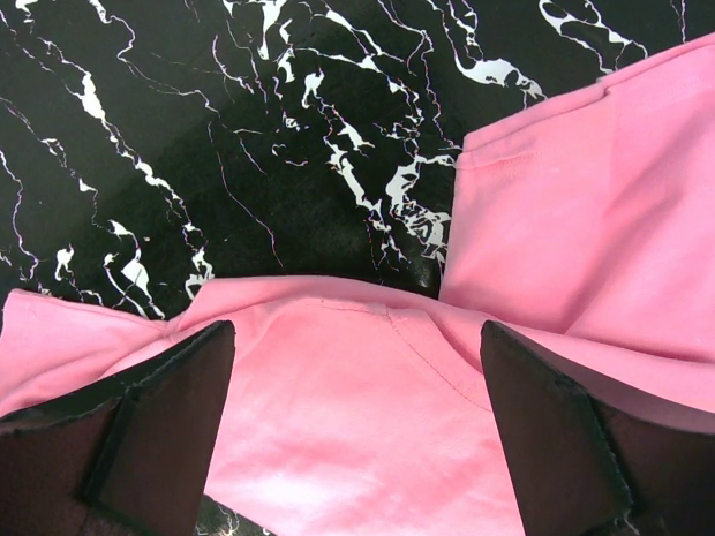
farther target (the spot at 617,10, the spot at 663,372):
the spot at 617,10
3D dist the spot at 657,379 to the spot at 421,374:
0.11 m
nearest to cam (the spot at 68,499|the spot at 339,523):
the spot at 68,499
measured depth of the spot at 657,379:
0.21 m
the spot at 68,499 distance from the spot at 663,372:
0.24 m
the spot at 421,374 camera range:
0.24 m
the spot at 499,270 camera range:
0.25 m
